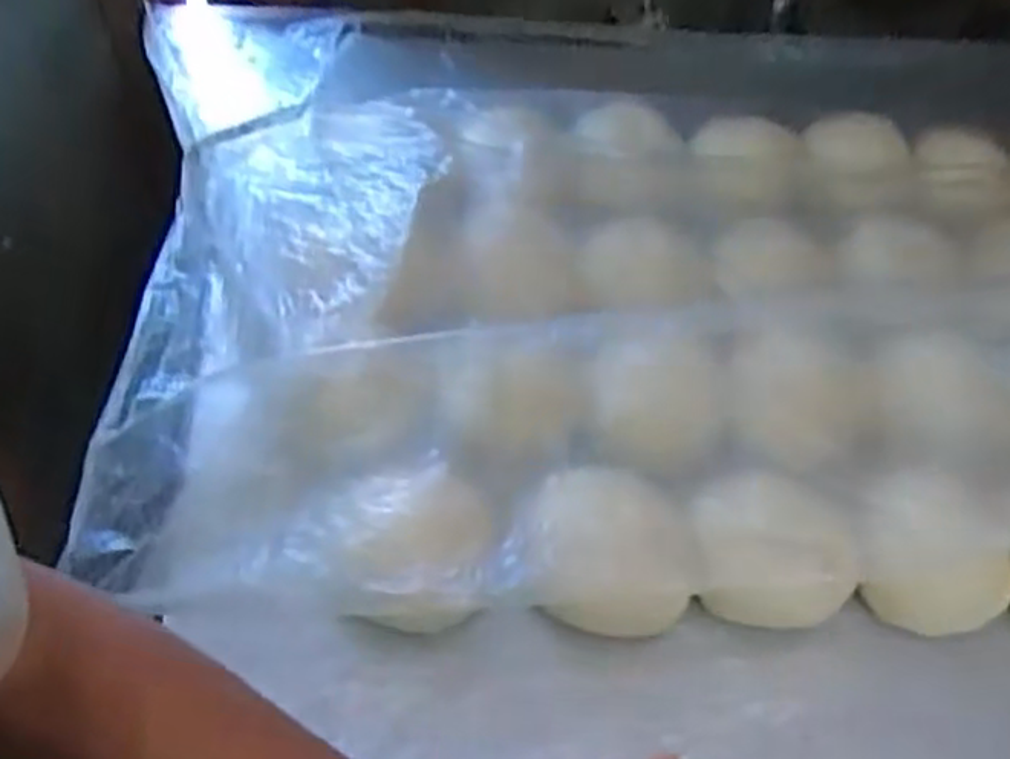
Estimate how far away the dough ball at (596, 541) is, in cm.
56.1
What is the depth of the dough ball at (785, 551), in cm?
58.0
